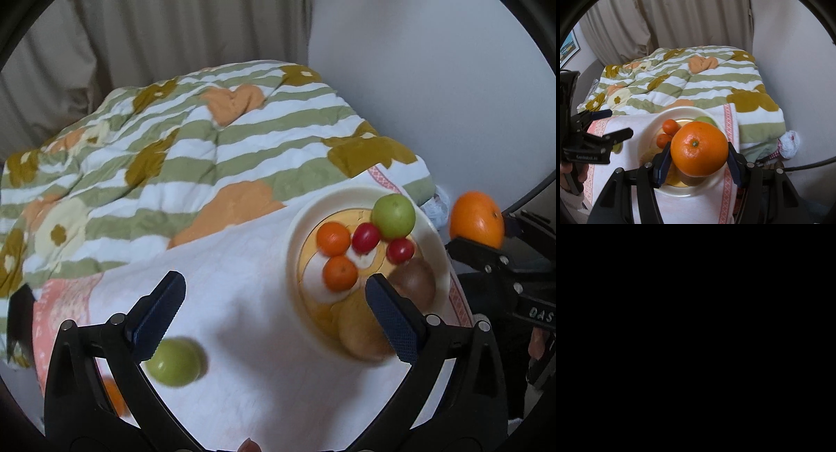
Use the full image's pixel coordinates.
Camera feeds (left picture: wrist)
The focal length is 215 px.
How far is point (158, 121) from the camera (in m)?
0.61
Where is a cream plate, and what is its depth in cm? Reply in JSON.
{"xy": [439, 257], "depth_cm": 19.8}
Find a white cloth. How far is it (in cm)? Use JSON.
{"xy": [250, 312], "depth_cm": 19.8}
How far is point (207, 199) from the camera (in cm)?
47.6
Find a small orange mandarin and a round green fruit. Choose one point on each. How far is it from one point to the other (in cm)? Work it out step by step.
Small orange mandarin: at (333, 238), depth ≈ 20.3 cm
Round green fruit: at (173, 362), depth ≈ 13.1 cm
Offset in the image plane ≈ 17.2 cm
Depth offset = 20.3 − 13.1 = 7.2 cm
Total distance = √(offset in the image plane² + depth offset²) = √(17.2² + 7.2²) = 18.6 cm
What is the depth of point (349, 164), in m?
0.44
